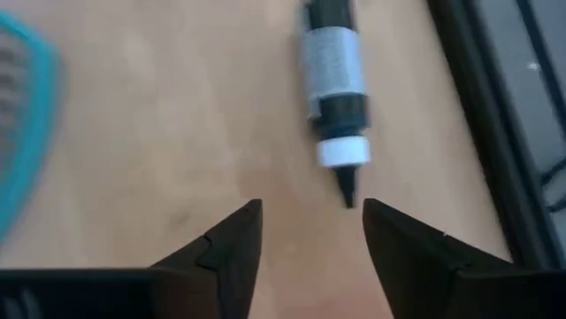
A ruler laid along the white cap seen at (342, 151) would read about 0.028 m.
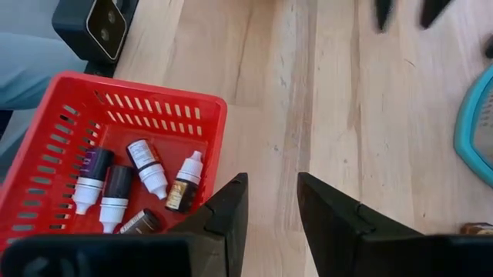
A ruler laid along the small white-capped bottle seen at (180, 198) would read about 0.046 m.
